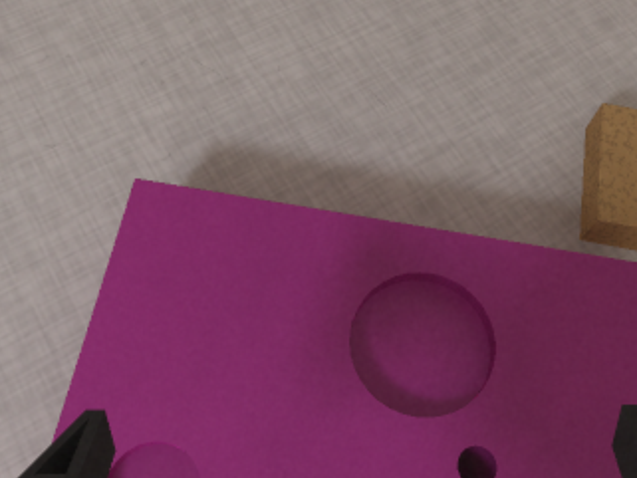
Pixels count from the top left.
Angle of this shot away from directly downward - 22 degrees
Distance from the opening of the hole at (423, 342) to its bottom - 9mm
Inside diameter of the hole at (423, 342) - 49mm
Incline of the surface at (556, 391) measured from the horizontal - 0 degrees
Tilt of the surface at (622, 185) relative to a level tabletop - 0 degrees
